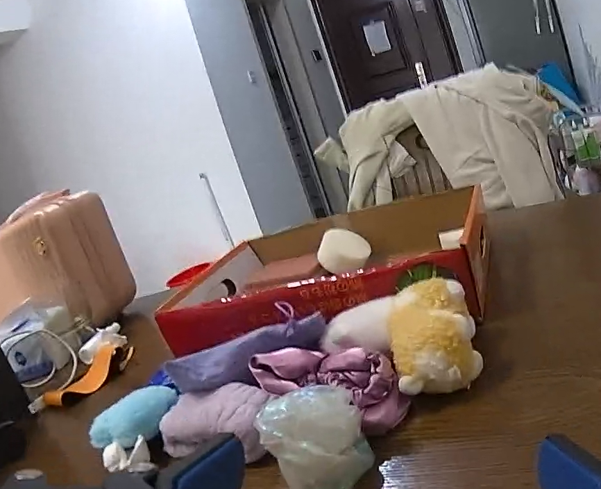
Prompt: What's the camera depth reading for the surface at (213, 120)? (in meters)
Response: 2.97 m

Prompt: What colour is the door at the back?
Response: The door is dark brown.

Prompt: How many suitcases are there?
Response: There is one suitcase.

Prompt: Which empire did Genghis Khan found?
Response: Genghis Khan founded the Mongol Empire.

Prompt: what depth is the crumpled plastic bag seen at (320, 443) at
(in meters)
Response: 0.26 m

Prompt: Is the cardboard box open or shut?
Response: Open at the top

